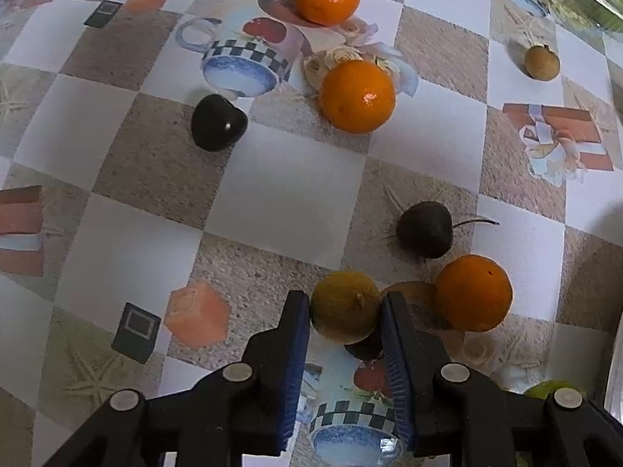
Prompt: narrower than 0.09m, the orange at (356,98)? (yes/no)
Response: yes

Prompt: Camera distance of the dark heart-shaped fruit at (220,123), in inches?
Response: about 6.6in

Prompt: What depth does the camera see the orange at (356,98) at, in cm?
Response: about 17.1cm

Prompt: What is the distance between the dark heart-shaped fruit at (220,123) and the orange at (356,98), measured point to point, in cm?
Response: about 6.5cm

